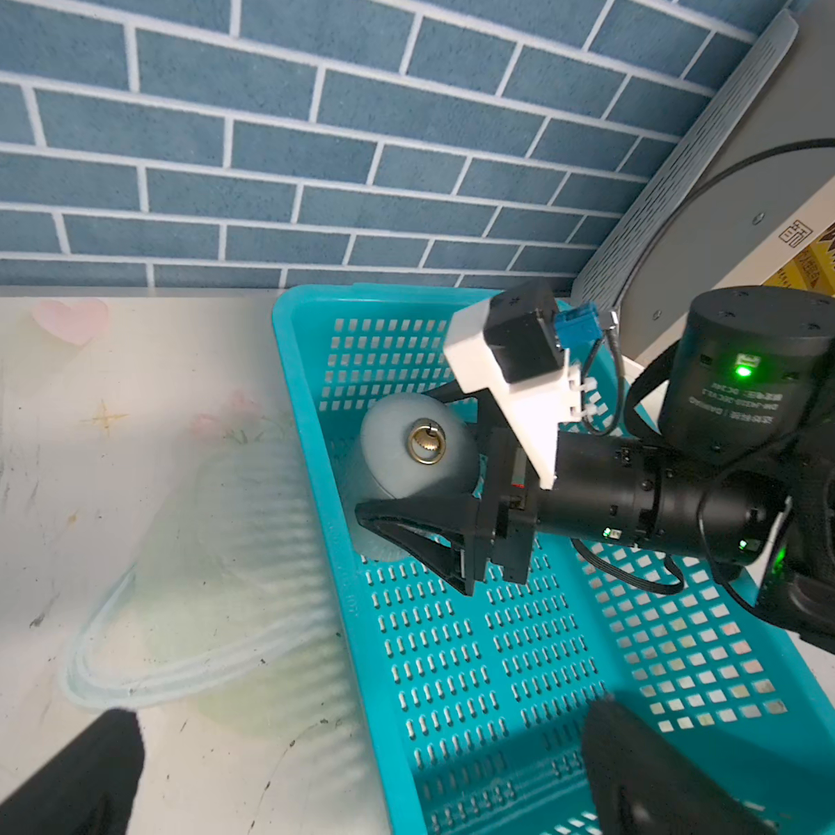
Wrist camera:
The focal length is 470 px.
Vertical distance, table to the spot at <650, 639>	45 millimetres.
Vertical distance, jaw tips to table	208 millimetres.
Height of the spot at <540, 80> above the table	190 millimetres.
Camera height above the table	312 millimetres.
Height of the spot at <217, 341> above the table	0 millimetres.
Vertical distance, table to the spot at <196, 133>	116 millimetres.
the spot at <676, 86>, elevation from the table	209 millimetres.
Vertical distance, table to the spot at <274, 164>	101 millimetres.
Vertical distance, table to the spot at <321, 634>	0 millimetres.
